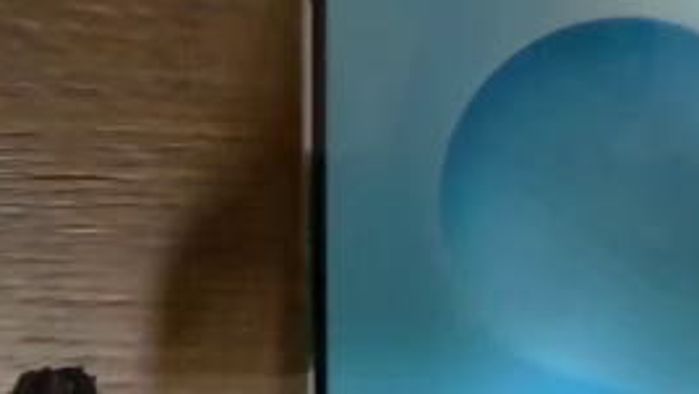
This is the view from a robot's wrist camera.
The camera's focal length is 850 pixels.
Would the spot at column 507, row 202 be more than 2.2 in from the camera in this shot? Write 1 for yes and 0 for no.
1
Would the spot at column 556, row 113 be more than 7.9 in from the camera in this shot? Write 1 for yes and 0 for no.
0
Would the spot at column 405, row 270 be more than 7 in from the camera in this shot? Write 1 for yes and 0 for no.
0
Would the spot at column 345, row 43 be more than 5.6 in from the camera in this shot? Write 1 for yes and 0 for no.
0
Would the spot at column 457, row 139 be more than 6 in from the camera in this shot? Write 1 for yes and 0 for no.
0
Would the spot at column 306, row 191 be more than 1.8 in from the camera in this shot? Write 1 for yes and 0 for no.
1
